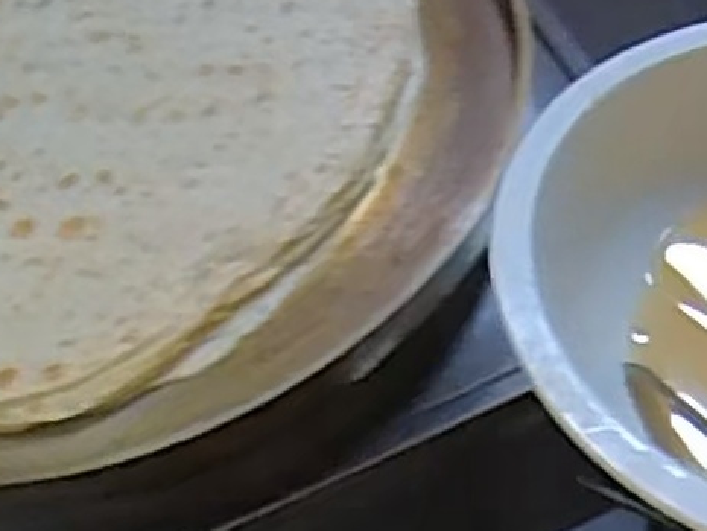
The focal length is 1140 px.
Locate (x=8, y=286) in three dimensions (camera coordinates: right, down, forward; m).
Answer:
(-0.205, 0.012, 0.727)

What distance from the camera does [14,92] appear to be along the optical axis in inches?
32.59

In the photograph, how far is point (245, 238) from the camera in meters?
0.708

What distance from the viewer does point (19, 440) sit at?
667 millimetres

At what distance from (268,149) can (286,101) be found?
48 millimetres

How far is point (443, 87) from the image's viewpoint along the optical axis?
0.780m

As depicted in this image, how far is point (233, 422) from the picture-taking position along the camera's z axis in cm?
63.2

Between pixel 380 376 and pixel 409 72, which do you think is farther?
pixel 409 72

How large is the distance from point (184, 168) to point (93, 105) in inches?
4.04

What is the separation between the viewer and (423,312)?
67.0cm

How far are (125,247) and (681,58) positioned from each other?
14.96 inches

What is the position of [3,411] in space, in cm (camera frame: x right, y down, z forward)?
(-19.2, 8.1, 67.4)

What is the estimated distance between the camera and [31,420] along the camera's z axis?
66.7cm

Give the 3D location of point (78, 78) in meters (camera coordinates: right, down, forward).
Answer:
(-0.188, -0.131, 0.825)

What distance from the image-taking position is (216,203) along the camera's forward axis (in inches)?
28.46

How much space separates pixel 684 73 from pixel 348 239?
286mm

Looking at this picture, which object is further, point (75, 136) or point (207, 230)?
point (75, 136)

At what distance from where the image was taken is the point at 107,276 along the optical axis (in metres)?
0.713

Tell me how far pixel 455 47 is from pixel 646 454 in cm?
51.4

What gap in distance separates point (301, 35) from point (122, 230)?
0.640 ft
